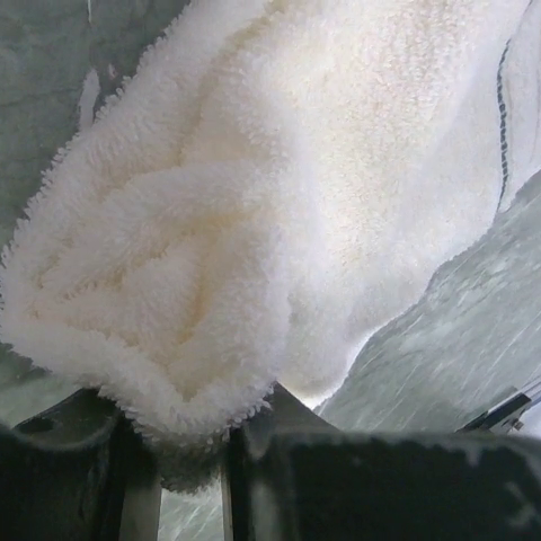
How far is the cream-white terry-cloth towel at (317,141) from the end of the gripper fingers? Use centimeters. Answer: Approximately 6.7 centimeters.
